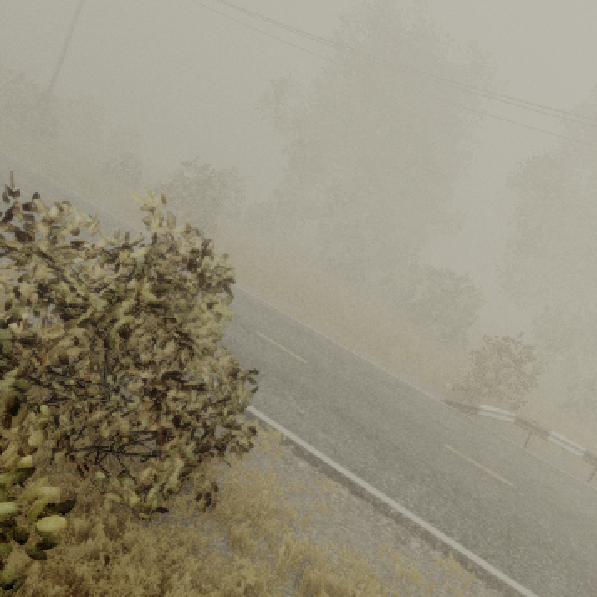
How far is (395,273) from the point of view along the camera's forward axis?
31088 millimetres

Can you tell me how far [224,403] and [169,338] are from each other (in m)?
1.02

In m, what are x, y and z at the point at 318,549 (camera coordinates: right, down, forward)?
(0.32, 3.54, 7.53)

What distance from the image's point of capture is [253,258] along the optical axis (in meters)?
27.1

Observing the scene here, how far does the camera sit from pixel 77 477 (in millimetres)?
7215

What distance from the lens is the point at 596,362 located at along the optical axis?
2243cm

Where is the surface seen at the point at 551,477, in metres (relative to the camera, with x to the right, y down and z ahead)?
(6.54, 4.62, 13.04)

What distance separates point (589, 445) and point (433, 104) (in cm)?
2176

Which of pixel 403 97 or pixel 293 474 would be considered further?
pixel 403 97

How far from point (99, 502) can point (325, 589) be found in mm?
2952

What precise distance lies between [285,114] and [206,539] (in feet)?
95.2

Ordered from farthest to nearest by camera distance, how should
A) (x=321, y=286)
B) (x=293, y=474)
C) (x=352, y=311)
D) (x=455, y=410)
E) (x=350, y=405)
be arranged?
(x=321, y=286) → (x=352, y=311) → (x=455, y=410) → (x=350, y=405) → (x=293, y=474)

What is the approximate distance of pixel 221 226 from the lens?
31245 mm

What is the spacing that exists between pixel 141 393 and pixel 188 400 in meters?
0.55

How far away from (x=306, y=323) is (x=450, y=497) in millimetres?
9798

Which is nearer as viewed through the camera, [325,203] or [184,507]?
[184,507]

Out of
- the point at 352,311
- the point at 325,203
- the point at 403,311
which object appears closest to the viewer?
the point at 352,311

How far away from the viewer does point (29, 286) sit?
21.2 ft

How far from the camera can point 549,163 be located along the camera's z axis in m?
24.9

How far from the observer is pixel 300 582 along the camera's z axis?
6.79 m

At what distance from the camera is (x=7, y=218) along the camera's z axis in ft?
18.8

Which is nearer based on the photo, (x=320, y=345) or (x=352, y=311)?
(x=320, y=345)

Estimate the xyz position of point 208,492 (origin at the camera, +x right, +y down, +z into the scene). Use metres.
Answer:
(-1.04, 2.32, 6.56)
